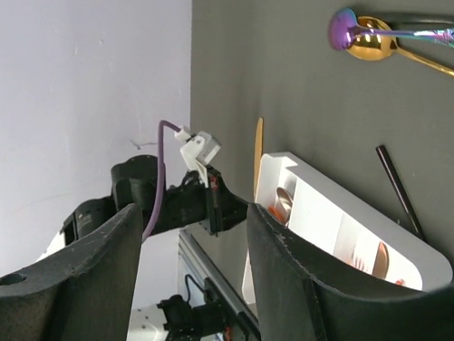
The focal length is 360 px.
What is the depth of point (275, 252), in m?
0.093
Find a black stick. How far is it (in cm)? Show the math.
Location: (382, 153)
Edge pixels: (380, 146), (420, 238)
Size in pixels = sqrt((420 - 380)**2 + (238 - 146)**2) = 100 px
Real size ~ 9.4 cm
Distance from the camera = focal length * real size / size in pixels = 360 * 9.4 / 100 = 33.8 cm
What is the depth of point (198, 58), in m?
0.779
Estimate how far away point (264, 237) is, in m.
0.108
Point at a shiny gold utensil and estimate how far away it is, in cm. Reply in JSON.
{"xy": [369, 48], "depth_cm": 34.6}
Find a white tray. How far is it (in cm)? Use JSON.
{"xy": [328, 217], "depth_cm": 41.9}
